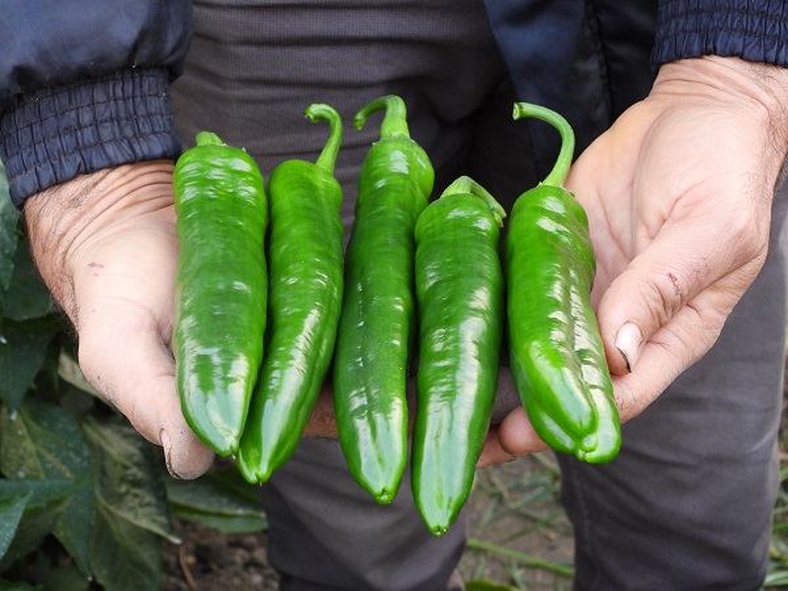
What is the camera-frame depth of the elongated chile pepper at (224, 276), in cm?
78.5
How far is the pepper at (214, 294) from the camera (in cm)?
78.5
